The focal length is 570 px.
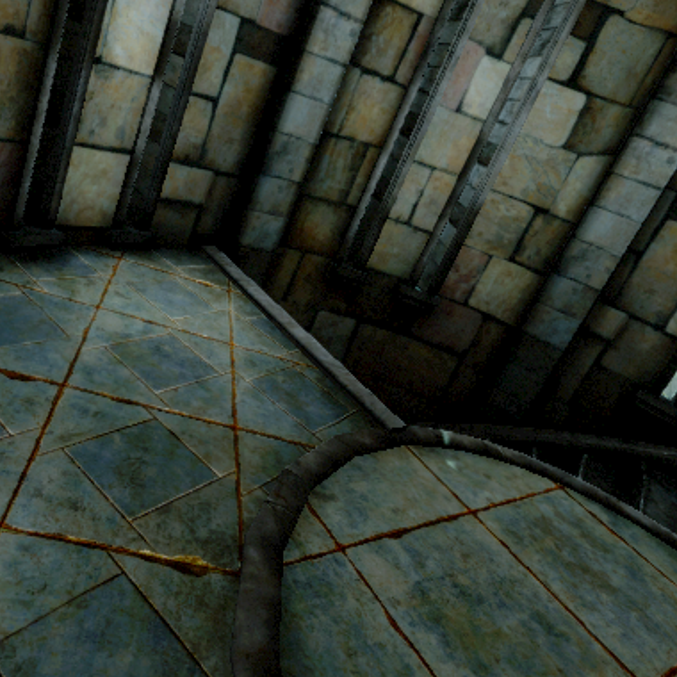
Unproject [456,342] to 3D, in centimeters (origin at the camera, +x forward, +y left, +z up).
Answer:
(683, -131, -1)

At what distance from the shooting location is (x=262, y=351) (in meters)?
4.07

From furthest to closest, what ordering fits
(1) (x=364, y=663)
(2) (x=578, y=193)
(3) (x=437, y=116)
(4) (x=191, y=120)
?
1. (2) (x=578, y=193)
2. (3) (x=437, y=116)
3. (4) (x=191, y=120)
4. (1) (x=364, y=663)

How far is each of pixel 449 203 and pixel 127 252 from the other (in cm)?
338

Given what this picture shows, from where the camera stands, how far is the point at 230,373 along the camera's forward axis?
11.9 feet

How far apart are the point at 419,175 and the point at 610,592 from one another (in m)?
4.01

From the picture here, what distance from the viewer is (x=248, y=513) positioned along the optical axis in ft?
8.72

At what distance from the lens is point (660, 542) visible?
4.07 meters

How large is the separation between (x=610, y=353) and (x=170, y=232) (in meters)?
4.77

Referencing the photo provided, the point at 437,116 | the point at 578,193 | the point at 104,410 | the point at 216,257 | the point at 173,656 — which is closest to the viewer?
the point at 173,656

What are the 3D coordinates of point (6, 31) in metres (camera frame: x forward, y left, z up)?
(2.93, 1.94, 1.79)

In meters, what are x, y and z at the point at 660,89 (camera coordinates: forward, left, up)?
(5.61, -3.00, 2.38)

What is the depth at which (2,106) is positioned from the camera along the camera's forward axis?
3166 mm

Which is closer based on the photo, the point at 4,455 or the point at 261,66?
the point at 4,455

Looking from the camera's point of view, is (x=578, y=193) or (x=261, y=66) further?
(x=578, y=193)

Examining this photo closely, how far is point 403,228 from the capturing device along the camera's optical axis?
244 inches

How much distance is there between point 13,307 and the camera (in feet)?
10.6

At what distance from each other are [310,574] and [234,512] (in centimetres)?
42

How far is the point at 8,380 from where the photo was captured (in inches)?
106

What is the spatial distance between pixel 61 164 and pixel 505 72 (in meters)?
4.27

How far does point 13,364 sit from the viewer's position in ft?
9.19

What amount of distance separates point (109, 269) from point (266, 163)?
1.78m

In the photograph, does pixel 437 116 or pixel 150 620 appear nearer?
pixel 150 620
